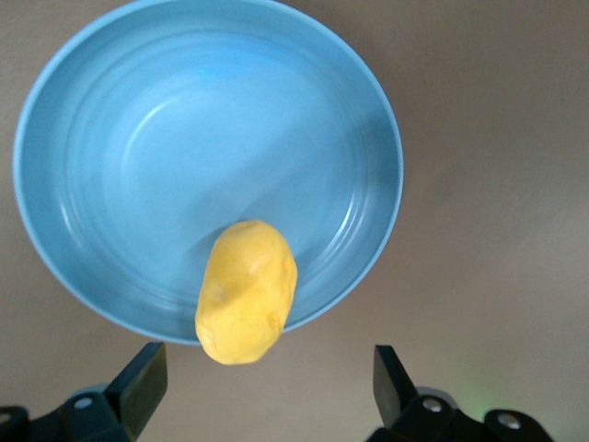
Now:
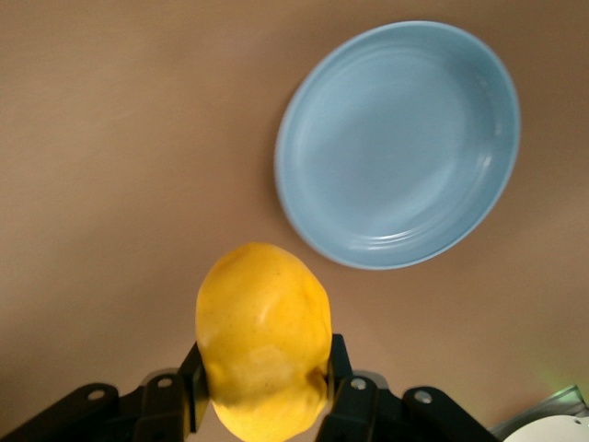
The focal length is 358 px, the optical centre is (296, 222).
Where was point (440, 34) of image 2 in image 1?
[257, 20]
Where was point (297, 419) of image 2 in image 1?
moved
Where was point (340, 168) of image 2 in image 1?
[153, 217]
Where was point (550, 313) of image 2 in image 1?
[474, 364]
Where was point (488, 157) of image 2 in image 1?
[367, 194]
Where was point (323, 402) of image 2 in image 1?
moved
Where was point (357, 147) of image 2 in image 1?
[172, 187]
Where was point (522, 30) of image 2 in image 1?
[398, 15]
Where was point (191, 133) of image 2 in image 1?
out of view
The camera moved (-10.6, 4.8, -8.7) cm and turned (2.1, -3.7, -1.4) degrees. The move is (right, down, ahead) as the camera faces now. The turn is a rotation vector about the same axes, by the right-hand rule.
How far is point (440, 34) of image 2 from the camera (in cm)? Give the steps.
Match in image 1: (257, 20)
Lens distortion: small
Corrected for the turn = (257, 20) rotated by (-2.1, 3.7, 1.4) degrees = (285, 37)
Parallax in x = 285 - 440 = -155 px
Pixels from centre = 285 - 296 = -11 px
Depth = (focal length · move right - pixels from centre · move ahead) / parallax = (358 · (-10.6) - (-11) · (-8.7)) / (-155) = (-3794.8 - 95.7) / (-155) = -3890.5 / (-155) = 25.1 cm
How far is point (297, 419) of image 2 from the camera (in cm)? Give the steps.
Match in image 1: it moved, so can't triangulate
Estimated depth ≈ 12.9 cm
